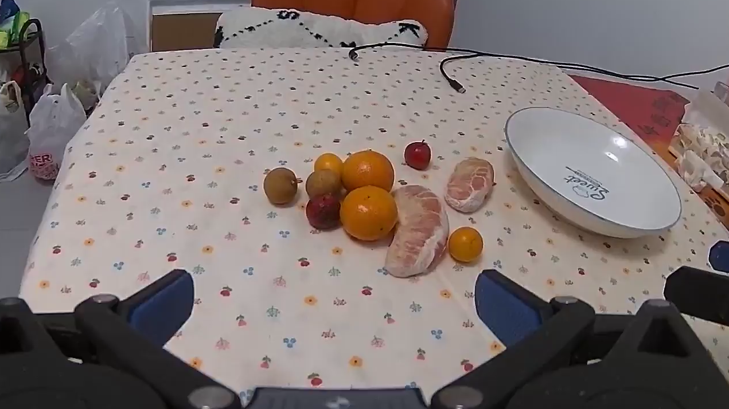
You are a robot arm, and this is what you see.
Query: Farther one, the small red fruit located at (418, 153) or the yellow fruit located at (367, 209)?
Result: the small red fruit
Query: Does a 4 in opening suffice to grasp the yellow fruit located at (367, 209) across its width? True or false?
Result: true
Query: What's the z-distance of the flowered cloth located at (157, 189) from the camera, in inches?
Result: 12.8 in
